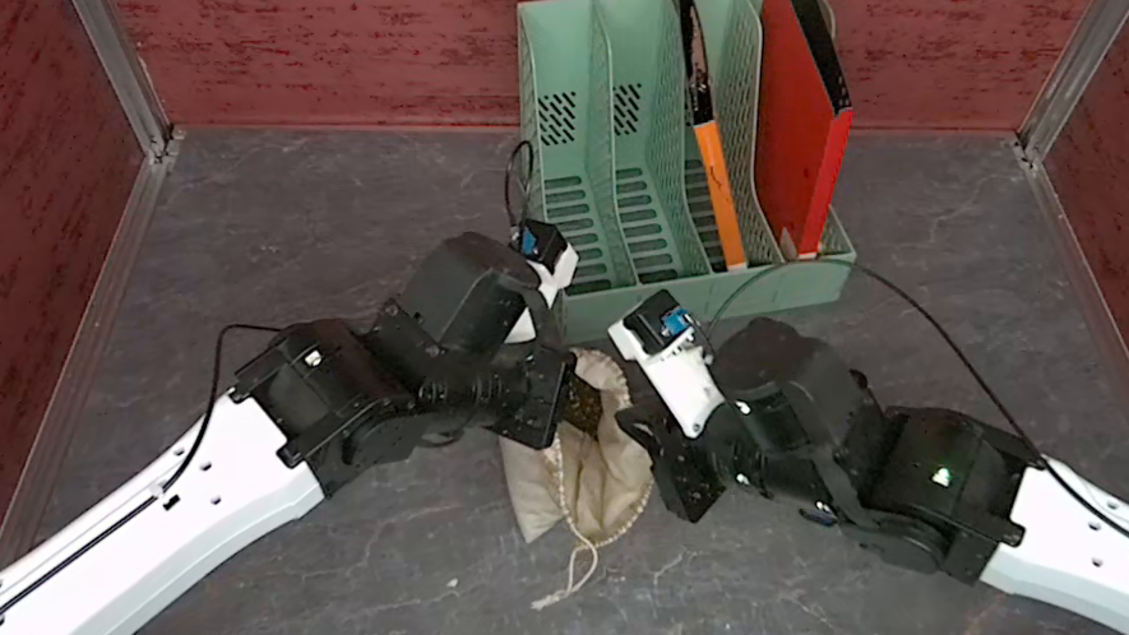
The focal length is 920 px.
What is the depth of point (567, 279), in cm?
65.7
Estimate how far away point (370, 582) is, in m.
0.865
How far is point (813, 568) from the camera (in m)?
0.876
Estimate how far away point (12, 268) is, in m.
0.958
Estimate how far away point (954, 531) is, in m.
0.478
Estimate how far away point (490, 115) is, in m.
1.259
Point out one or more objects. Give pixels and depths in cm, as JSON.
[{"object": "orange folder", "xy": [692, 27], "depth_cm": 90.7}]
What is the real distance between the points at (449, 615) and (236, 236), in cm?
52.9
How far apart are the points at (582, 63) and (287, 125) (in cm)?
45.4
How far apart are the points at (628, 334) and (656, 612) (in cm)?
36.9
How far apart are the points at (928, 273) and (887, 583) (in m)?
0.382
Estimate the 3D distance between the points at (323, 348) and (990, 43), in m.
0.993
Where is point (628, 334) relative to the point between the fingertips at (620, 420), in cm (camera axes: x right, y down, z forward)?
-0.1, -7.7, -9.3
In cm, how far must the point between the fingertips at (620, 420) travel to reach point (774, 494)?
16.4
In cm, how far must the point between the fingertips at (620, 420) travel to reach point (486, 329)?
22.2
